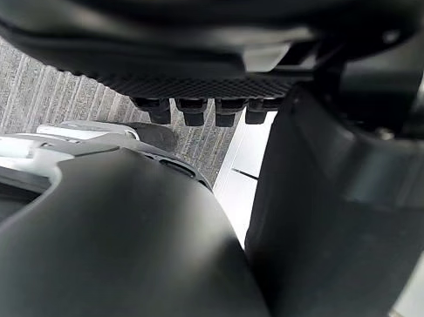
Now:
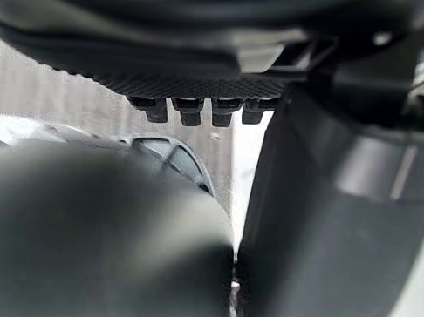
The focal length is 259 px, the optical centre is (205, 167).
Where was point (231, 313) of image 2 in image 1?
out of view
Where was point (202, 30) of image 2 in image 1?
on the gripper
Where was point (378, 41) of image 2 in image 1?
moved
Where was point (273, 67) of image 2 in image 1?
on the gripper
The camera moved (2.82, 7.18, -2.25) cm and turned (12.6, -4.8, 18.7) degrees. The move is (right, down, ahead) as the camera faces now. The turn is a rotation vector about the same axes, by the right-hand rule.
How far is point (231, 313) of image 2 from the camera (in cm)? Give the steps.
Same point in image 1: out of view, so can't triangulate
Depth ≈ 7.7 cm
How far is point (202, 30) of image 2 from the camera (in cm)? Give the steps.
Same point in image 1: it moves with the camera, so can't triangulate
Depth ≈ 4.9 cm
